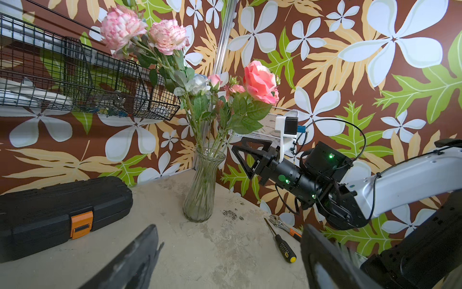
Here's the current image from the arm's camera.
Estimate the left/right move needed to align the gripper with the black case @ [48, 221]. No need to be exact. About 36 centimetres left.
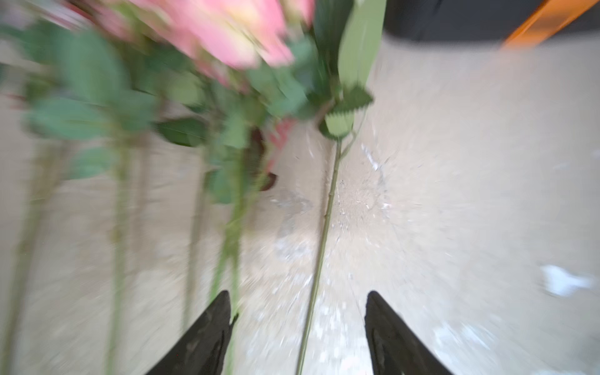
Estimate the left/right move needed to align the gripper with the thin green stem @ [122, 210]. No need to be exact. About 17 centimetres left.
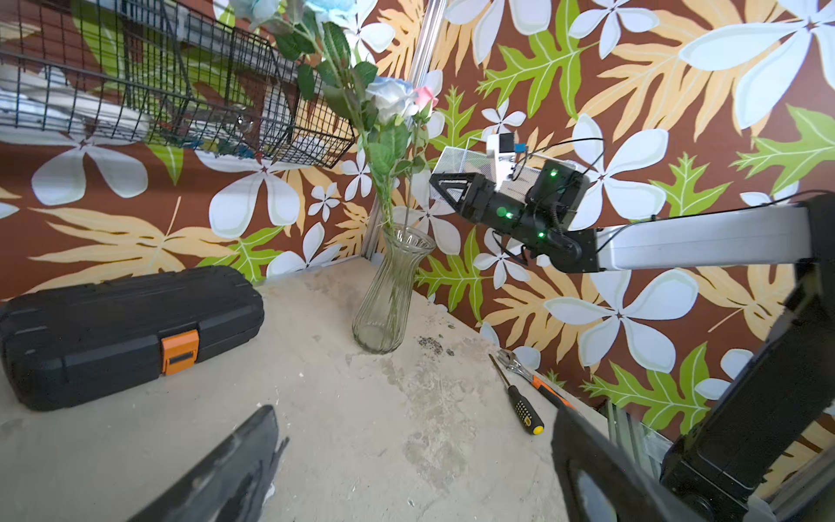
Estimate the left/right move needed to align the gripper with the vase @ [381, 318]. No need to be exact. About 6 centimetres left.
